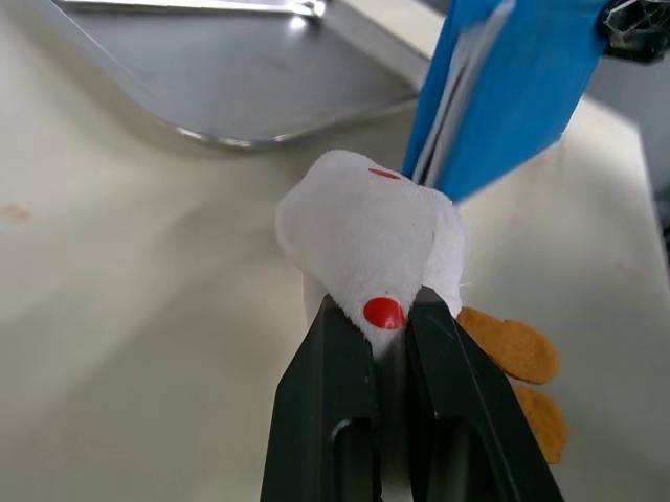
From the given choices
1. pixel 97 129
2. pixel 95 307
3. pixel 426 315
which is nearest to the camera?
pixel 426 315

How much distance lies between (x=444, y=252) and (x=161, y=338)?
0.102 meters

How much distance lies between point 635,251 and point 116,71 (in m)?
0.382

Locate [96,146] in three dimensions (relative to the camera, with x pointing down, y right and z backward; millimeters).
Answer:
(-49, -114, -192)

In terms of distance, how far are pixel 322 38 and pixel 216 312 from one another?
0.349m

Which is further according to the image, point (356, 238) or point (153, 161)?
point (153, 161)

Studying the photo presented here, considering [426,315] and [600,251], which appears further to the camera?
[600,251]

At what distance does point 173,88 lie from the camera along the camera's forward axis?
25.1 cm

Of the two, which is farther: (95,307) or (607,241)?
(607,241)

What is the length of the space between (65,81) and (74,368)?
16.3cm

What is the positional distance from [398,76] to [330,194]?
34.5 centimetres

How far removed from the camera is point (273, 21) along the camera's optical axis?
15.78 inches

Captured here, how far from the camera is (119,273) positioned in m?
0.153

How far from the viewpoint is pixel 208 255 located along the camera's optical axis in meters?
0.173

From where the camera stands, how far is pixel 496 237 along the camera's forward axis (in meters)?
0.261

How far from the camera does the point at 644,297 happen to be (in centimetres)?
27.5

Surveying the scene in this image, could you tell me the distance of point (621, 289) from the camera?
272mm

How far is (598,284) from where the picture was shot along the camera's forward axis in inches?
10.42

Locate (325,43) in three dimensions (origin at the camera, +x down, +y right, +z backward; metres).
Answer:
(-0.205, -0.011, -0.401)

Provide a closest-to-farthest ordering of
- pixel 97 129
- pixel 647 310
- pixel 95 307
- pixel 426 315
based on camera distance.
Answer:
1. pixel 426 315
2. pixel 95 307
3. pixel 97 129
4. pixel 647 310

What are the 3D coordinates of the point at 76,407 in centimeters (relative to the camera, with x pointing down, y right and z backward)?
(4.6, -7.6, -11.8)

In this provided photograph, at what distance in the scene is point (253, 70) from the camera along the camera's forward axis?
1.012 feet

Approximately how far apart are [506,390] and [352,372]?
23 mm
